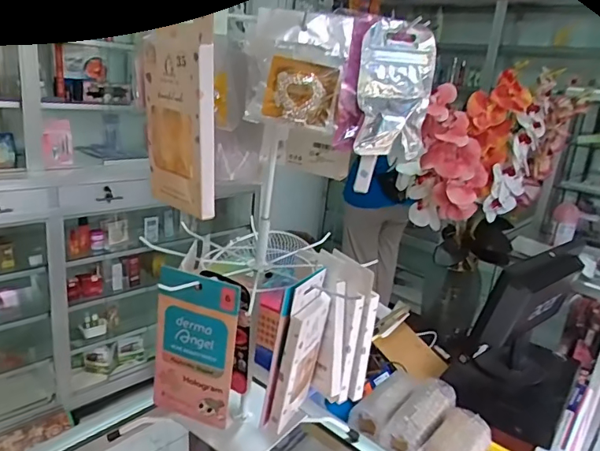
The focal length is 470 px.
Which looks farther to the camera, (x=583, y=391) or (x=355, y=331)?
(x=583, y=391)

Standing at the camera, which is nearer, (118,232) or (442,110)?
(442,110)

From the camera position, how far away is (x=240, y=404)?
1.700 ft

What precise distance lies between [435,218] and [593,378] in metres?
0.532

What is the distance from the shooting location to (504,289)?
0.884m

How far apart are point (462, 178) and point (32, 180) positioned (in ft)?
4.577

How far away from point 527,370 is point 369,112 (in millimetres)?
908

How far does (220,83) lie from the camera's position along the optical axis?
0.342 metres

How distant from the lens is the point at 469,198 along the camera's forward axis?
108.0 cm

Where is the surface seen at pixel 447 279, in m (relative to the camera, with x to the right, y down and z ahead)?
(0.367, 0.134, 1.181)

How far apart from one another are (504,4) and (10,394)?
2746 millimetres

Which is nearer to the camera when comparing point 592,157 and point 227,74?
point 227,74

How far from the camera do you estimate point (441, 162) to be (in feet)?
3.505

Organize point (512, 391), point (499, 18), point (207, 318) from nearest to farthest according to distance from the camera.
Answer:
1. point (207, 318)
2. point (512, 391)
3. point (499, 18)

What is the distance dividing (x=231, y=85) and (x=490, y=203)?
0.903 meters

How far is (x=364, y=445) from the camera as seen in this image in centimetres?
54.8

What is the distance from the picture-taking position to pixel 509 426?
3.094 ft

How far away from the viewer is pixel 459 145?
1.055 meters

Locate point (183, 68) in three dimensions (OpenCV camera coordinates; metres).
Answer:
(-0.077, -0.104, 0.317)

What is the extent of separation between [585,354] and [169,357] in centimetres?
110.7

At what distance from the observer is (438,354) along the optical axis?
1.172 m

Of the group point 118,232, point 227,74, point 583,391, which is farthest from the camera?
point 118,232

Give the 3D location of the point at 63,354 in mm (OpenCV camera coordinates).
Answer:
(-872, 475, 1750)
